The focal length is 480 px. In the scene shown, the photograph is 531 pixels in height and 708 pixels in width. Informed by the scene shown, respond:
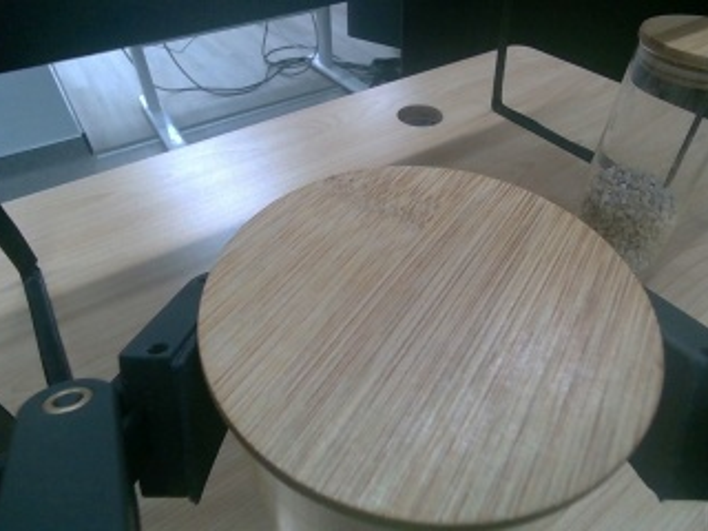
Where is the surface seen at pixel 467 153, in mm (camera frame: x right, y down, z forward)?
(109, -107, 456)

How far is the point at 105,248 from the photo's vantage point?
370mm

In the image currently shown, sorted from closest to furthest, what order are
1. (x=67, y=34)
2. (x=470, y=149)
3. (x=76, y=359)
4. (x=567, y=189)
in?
1. (x=67, y=34)
2. (x=76, y=359)
3. (x=567, y=189)
4. (x=470, y=149)

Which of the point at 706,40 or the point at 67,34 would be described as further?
the point at 706,40

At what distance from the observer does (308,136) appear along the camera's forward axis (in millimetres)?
485

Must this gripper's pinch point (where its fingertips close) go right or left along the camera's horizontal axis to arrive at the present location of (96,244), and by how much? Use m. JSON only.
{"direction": "left", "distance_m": 0.211}

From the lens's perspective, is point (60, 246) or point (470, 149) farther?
point (470, 149)

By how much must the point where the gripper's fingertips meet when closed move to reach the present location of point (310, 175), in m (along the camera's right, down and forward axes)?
(-0.051, -0.088, 0.321)

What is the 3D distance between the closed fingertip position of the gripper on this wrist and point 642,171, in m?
0.24

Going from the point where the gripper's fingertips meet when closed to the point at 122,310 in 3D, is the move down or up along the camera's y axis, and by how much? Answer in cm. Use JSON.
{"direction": "down", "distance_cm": 2.3}

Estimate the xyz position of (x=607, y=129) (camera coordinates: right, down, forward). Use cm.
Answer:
(16.1, -8.6, 29.9)

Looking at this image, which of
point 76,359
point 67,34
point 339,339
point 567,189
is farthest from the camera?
point 567,189

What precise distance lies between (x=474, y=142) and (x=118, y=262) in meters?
0.34

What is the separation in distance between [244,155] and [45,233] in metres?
0.18

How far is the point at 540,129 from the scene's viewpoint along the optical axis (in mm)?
482

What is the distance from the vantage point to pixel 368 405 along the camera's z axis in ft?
0.17

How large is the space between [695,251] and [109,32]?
0.40 meters

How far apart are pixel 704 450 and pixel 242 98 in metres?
2.06

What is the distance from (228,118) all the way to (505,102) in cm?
149.4

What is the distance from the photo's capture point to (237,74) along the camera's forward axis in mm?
2078

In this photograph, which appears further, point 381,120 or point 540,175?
point 381,120

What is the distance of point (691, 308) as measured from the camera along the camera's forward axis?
0.32 meters

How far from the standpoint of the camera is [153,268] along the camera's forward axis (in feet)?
1.16

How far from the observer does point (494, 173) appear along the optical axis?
0.43m

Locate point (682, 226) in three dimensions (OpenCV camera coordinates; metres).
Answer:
(0.263, -0.031, 0.375)

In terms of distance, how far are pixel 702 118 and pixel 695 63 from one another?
0.109 ft

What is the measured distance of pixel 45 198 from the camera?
1.373 feet
